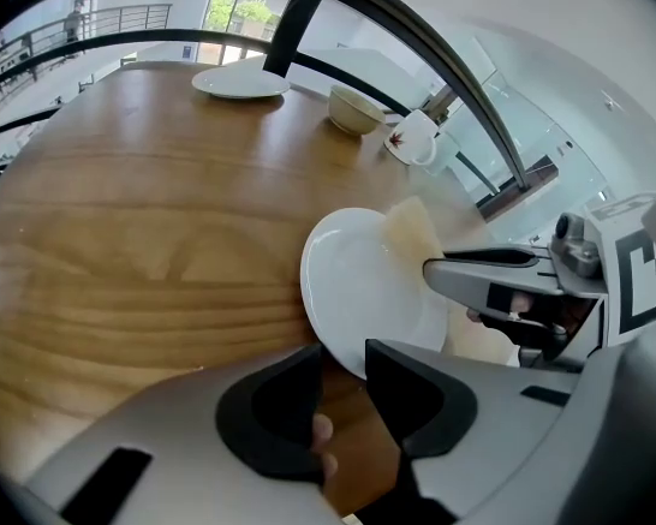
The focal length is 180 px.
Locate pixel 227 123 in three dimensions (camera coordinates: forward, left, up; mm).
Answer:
(162, 116, 156)

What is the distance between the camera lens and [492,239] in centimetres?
42.6

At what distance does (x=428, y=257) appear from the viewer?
0.149 meters

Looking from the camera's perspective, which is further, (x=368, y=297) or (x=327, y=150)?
(x=327, y=150)

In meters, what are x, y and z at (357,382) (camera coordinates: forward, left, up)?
(0.109, -0.019, -0.081)

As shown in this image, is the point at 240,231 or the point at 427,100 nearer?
the point at 240,231

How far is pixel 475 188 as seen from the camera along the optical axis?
259.3cm

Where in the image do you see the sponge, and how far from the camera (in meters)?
(412,230), 0.150 meters

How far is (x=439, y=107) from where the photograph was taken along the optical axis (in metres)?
1.517

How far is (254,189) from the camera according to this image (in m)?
0.142

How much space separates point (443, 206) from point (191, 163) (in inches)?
16.05

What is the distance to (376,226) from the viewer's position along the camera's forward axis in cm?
16.2

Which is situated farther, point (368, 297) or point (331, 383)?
point (368, 297)

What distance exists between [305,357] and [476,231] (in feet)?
1.626

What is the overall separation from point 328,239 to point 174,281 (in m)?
0.107

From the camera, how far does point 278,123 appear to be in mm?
200

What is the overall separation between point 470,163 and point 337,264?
975mm

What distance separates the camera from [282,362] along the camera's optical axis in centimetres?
7.4
